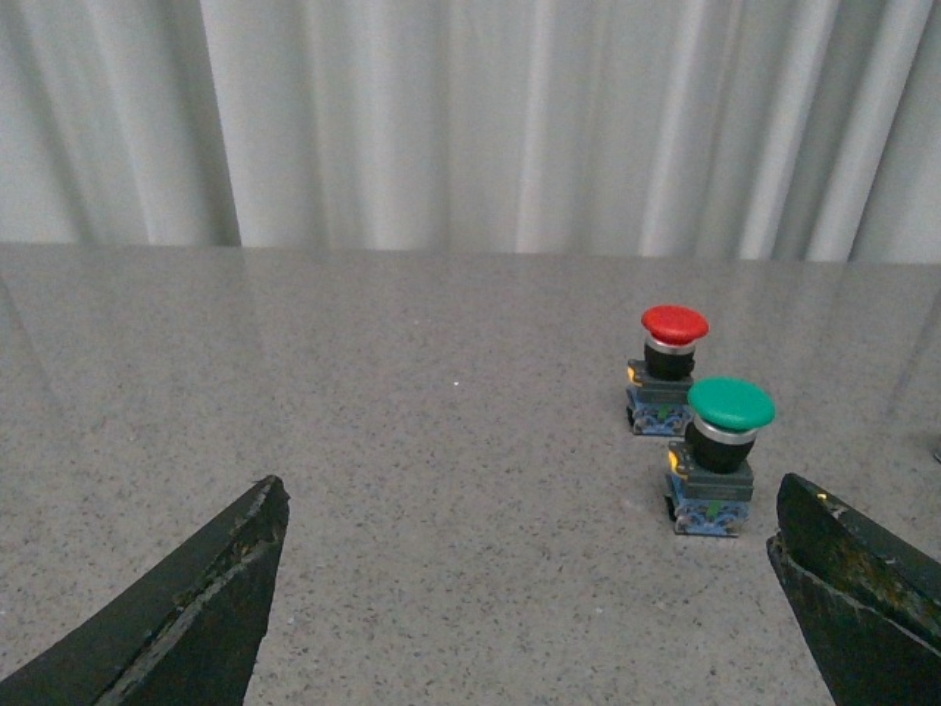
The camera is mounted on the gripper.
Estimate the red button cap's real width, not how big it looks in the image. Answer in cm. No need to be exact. 4
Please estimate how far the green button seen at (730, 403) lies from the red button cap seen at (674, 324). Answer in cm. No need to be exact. 8
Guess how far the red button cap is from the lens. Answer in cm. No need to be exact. 34
